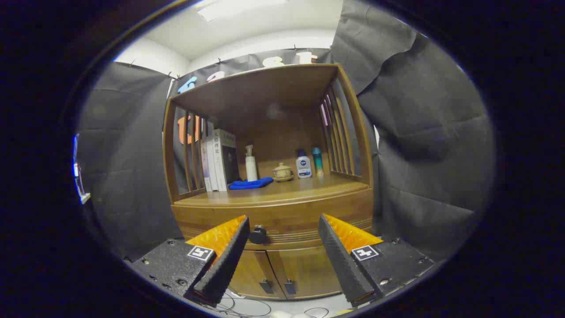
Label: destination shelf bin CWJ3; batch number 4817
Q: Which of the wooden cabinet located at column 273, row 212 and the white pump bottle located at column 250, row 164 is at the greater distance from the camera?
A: The white pump bottle
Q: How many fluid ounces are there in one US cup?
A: 8 fluid ounces
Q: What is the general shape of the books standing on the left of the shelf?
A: The books are rectangular.
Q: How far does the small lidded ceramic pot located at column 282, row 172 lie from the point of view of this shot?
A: About 56.1 centimetres
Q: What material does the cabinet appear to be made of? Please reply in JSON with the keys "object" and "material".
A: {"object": "cabinet", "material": "wood"}
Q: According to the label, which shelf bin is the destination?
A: Bin CWJ3
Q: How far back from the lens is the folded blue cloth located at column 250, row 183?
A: About 50.2 centimetres
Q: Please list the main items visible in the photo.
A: The photo shows a cabinet with books, bottles, a small lidded pot and a blue item on its shelf, with two gripper jaws in front and dark sheeting around it.
